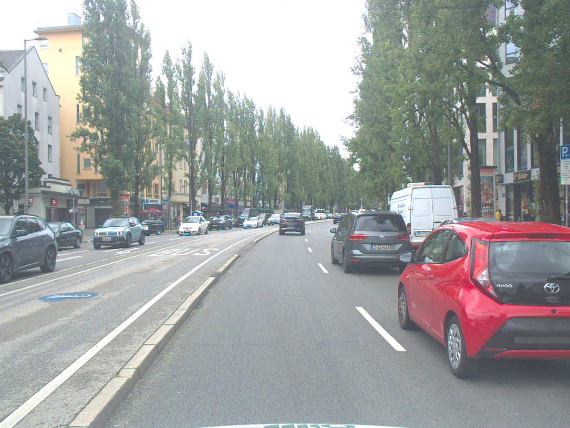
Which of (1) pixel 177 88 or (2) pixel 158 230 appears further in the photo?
(1) pixel 177 88

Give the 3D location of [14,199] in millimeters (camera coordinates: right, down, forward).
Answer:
(-25948, -1366, 54893)

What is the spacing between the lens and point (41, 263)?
16.1m

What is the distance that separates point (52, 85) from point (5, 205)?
22.4 m

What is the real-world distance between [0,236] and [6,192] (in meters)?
48.8

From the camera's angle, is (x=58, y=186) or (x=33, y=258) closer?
(x=33, y=258)

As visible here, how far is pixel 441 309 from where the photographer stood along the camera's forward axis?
242 inches

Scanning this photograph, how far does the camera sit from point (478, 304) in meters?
5.13

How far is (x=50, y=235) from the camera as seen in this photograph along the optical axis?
1668 cm

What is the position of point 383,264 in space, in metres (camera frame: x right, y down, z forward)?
(2.53, 1.23, 14.80)

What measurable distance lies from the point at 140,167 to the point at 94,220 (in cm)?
1434

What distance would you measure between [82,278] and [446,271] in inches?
373

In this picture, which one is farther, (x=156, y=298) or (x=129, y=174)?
(x=129, y=174)

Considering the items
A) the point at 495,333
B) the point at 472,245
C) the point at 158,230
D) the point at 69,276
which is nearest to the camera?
the point at 495,333

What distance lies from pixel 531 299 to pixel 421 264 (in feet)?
7.50

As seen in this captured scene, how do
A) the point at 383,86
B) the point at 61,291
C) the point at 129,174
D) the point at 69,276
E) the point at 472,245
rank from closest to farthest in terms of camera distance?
the point at 472,245 → the point at 61,291 → the point at 69,276 → the point at 383,86 → the point at 129,174

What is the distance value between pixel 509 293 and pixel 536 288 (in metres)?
0.25

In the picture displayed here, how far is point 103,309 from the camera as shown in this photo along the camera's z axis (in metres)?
8.58

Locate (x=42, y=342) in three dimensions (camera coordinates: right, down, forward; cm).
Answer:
(-264, 134, 626)

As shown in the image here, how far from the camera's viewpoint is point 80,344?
6222 millimetres

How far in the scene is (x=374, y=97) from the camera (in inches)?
1777

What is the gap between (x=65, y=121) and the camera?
74481mm

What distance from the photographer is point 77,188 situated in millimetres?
74289
